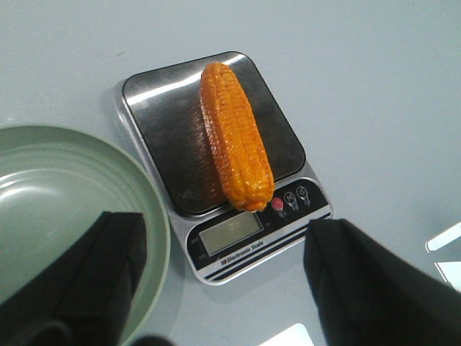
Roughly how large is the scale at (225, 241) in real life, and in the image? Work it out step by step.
Real size ≈ 19.4 cm
Opposite edges: (176, 64), (271, 256)
Size in the image = √((271 − 176)² + (256 − 64)²) = 214 px
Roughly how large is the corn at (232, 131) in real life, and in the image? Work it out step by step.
Real size ≈ 13.3 cm
Opposite edges: (211, 62), (256, 210)
Size in the image = √((256 − 211)² + (210 − 62)²) = 155 px
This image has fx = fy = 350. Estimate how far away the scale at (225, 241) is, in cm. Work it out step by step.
Depth = focal length × real size ÷ size in the image = 350 × 19.4 ÷ 214 = 31.7 cm
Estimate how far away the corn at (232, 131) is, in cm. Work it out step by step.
Depth = focal length × real size ÷ size in the image = 350 × 13.3 ÷ 155 = 30.0 cm
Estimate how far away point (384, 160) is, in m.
0.41
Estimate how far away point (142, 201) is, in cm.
29.7
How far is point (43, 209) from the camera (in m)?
0.28
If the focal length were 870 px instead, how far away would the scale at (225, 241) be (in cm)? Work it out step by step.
Depth = focal length × real size ÷ size in the image = 870 × 19.4 ÷ 214 = 78.9 cm
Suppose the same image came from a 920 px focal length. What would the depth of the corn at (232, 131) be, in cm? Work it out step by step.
Depth = focal length × real size ÷ size in the image = 920 × 13.3 ÷ 155 = 78.9 cm
